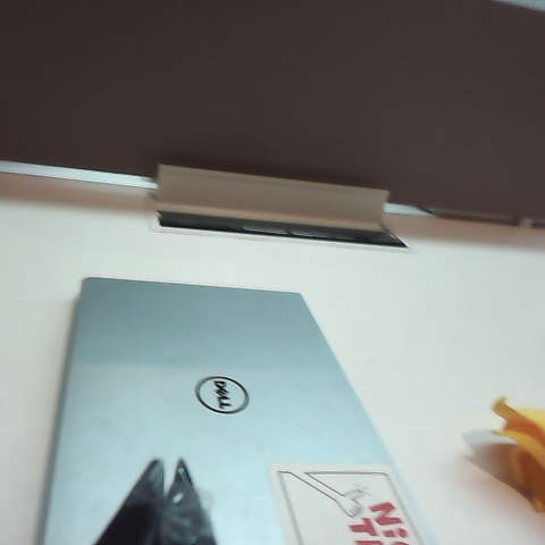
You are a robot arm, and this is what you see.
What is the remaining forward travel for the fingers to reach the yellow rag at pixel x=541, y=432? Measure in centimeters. roughly 21.3 cm
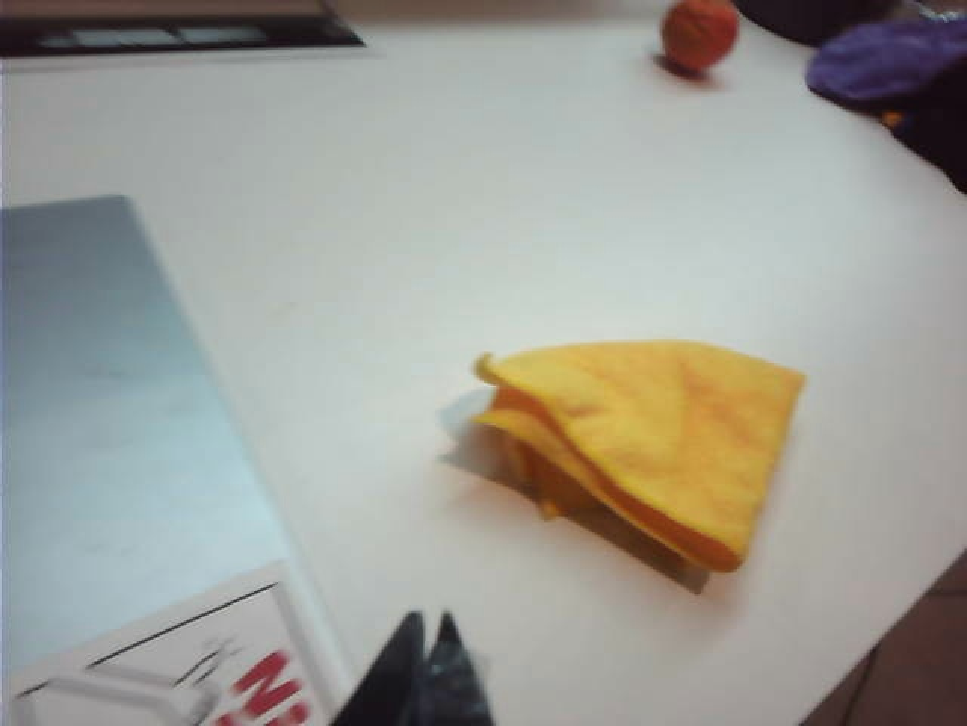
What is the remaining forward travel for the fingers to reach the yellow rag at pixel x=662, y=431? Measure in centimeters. roughly 20.9 cm
